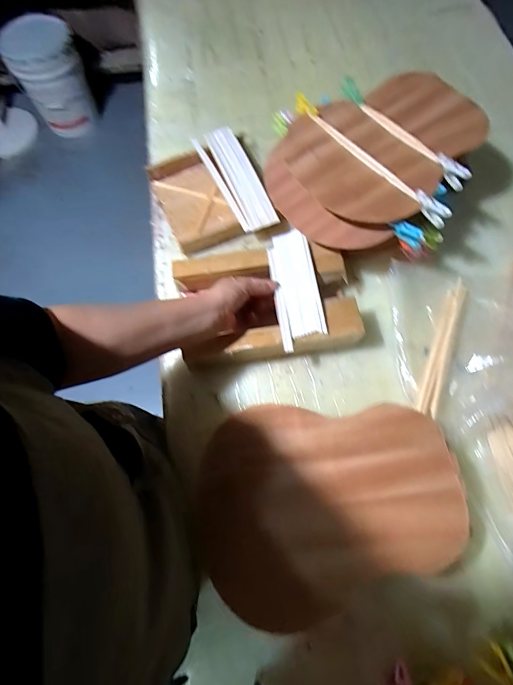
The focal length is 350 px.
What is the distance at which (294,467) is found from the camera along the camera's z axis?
45.4 centimetres

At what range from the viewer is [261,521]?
43.7 cm

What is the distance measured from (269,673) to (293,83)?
3.443 ft

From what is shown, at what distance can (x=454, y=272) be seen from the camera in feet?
1.970

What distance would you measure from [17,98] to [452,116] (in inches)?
92.14

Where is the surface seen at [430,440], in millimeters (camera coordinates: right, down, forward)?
(225, 127, 457)

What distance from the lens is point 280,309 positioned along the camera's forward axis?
0.534m

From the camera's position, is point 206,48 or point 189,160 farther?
point 206,48

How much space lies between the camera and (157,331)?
1.419 ft

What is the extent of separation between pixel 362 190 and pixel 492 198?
324 mm

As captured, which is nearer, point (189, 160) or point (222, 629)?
point (222, 629)

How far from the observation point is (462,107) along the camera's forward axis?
0.561 metres

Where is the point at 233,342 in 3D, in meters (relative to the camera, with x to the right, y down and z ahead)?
(-0.033, 0.000, 0.518)

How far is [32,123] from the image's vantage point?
79.11 inches

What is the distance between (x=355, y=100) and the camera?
0.571 m

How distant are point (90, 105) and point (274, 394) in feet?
6.135

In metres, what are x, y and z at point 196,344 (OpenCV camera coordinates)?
(-0.083, 0.003, 0.488)

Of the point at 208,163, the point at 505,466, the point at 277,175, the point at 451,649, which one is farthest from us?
the point at 208,163

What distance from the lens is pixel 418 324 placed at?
0.572m

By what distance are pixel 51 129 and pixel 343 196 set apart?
2.128m

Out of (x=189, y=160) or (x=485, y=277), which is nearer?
(x=485, y=277)

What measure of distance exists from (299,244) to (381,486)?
36.8 centimetres

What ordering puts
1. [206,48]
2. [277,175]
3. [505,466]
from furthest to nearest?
[206,48] → [277,175] → [505,466]
